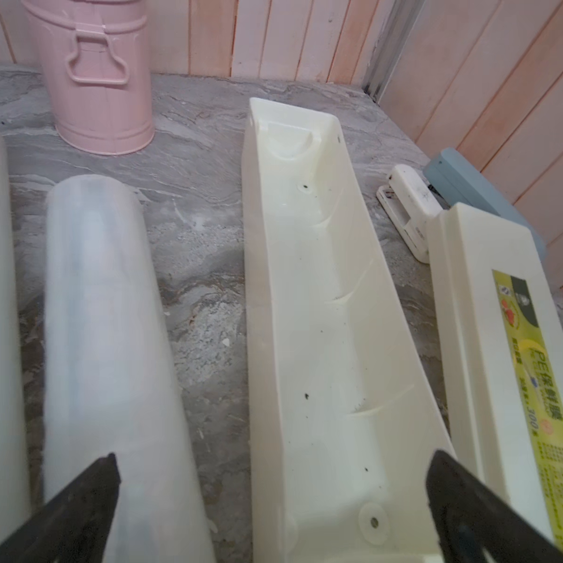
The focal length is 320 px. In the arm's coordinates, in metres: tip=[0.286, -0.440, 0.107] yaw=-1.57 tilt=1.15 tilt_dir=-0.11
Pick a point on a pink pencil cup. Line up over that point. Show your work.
Pink pencil cup: pixel (89, 36)
Spot straight below the gripper: (230, 504)
Gap right in the picture ≈ -0.132 m
Gap up in the picture ≈ 0.254 m
Picture right, in the arm's axes = (cos(yaw), sin(yaw)) = (cos(-1.57), sin(-1.57)) = (0.001, -1.000)
Picture up, in the arm's axes = (-sin(yaw), cos(yaw)) = (1.000, 0.001)
Move = gap right × picture right + gap up × picture up = -0.132 × (0.001, -1.000) + 0.254 × (1.000, 0.001) = (0.254, 0.132) m
Goal = tip + move = (0.286, -0.440) + (0.254, 0.132) = (0.540, -0.308) m
Length of the move = √(0.254² + 0.132²) = 0.286 m
Lined up to begin with (within 0.02 m)? 0.286 ≥ 0.02, so no
